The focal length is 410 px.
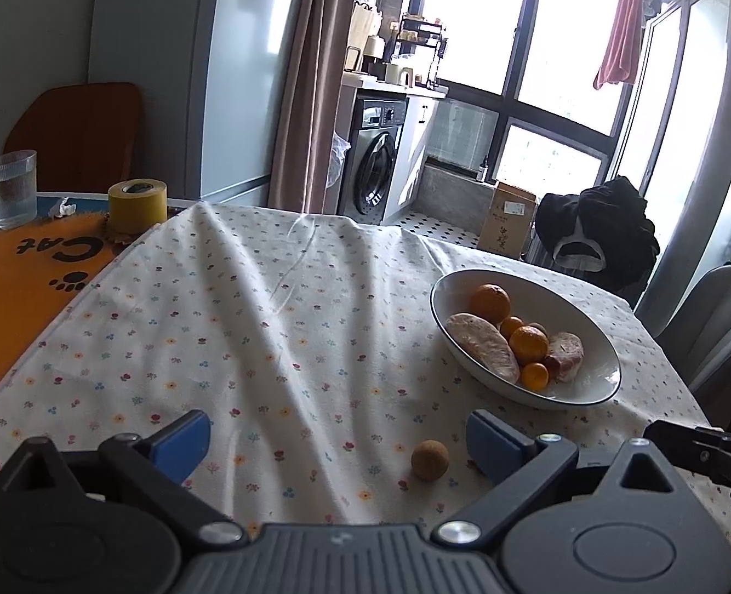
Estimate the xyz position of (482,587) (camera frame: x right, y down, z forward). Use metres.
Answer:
(0.017, 0.040, 0.045)

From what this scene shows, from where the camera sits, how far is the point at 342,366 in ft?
1.068

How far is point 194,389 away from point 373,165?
1798 mm

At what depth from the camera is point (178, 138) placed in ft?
2.924

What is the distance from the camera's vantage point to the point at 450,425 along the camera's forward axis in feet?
0.958

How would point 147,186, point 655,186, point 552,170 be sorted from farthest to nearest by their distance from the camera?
point 552,170
point 655,186
point 147,186

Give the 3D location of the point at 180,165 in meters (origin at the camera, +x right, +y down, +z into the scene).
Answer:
(-0.462, -0.339, 0.921)

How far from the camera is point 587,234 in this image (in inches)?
45.72

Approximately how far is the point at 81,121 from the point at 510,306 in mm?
1095

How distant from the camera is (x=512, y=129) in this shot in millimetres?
2554

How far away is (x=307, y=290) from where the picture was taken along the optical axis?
16.12 inches

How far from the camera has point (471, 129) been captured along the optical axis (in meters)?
2.703

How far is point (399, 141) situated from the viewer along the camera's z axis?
2.144 meters

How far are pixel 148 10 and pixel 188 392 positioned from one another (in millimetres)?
1049

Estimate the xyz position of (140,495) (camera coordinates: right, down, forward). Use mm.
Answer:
(-45, 39, 65)

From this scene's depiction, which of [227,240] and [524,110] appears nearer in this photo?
[227,240]

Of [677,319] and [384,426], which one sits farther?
[677,319]

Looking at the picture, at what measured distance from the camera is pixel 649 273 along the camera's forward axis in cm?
112.8

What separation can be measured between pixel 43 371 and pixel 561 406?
0.403m

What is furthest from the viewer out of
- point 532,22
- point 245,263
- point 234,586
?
point 532,22

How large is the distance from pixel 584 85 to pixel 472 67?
31.59 inches

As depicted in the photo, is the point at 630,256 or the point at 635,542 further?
the point at 630,256

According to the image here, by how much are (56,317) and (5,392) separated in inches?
3.67
